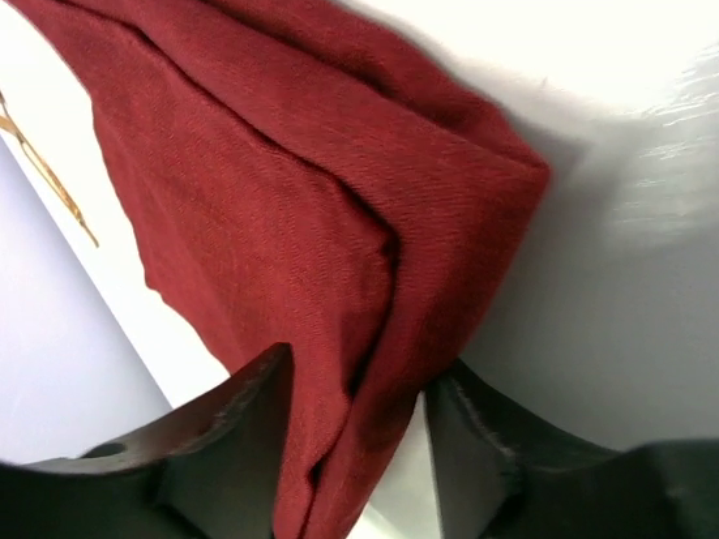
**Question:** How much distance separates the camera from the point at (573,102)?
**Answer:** 82 millimetres

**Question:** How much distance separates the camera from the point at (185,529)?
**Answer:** 67 millimetres

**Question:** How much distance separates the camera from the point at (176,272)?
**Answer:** 301 millimetres

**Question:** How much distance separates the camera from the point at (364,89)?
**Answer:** 114 millimetres

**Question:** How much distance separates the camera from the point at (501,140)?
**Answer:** 93 millimetres

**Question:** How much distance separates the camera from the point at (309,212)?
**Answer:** 137 millimetres

